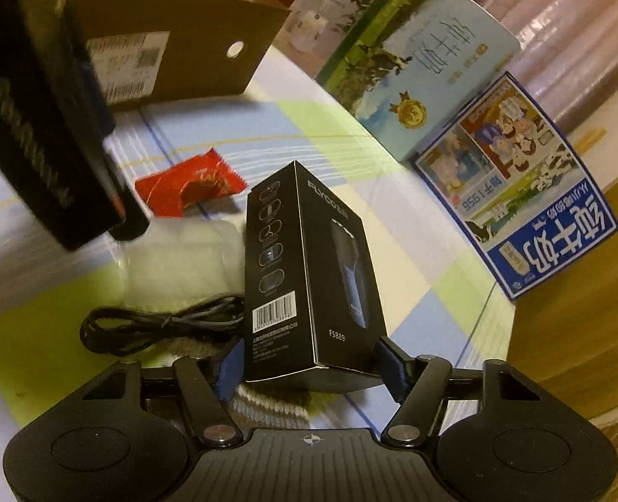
Q: How far is point [202, 249] from me, looking through this camera?
A: About 195 millimetres.
Q: Point [284, 330] nearer to the lens than point [400, 264]? Yes or no?
A: Yes.
Q: I'd like the distance from the camera to point [533, 280].
A: About 394 millimetres.
Q: please estimate depth for point [259, 273]
A: About 159 millimetres.
Q: What is the depth value of point [461, 414]?
A: About 233 millimetres.
Q: Say the depth of point [296, 252].
A: About 150 millimetres.
Q: Checking: how far is point [202, 249] from point [533, 280]?
A: About 464 millimetres.
